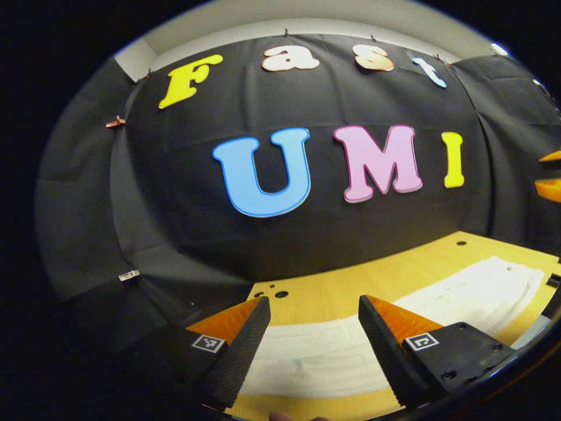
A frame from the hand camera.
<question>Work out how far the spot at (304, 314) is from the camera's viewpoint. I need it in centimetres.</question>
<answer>About 51.3 cm</answer>
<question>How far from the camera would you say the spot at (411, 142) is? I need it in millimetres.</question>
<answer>About 584 mm</answer>
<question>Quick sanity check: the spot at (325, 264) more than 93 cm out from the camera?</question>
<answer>No</answer>
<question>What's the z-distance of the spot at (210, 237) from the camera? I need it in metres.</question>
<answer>About 0.689 m</answer>
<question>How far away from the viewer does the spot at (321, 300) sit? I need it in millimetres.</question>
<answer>About 576 mm</answer>
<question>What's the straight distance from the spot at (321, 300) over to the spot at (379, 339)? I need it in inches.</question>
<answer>About 22.8 in</answer>
